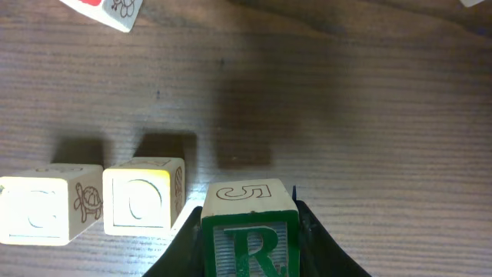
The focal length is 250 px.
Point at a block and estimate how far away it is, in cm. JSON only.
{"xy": [250, 214], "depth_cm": 7.4}
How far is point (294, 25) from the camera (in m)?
0.13
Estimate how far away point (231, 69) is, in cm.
13.4
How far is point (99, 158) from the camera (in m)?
0.14
